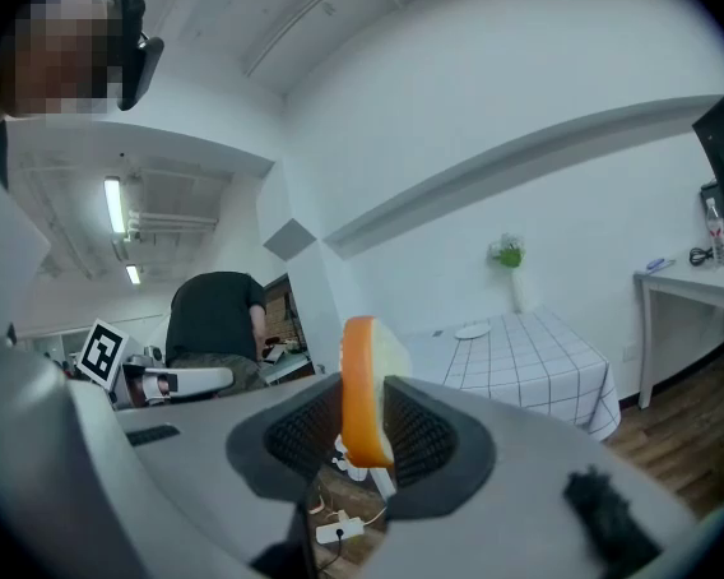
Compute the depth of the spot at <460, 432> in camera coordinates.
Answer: 5.5 cm
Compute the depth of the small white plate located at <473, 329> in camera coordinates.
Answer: 76.1 cm
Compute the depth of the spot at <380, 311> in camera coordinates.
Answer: 119.2 cm
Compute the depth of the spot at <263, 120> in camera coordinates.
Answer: 114.4 cm
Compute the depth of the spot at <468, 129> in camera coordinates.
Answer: 63.1 cm
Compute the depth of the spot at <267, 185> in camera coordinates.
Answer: 120.7 cm
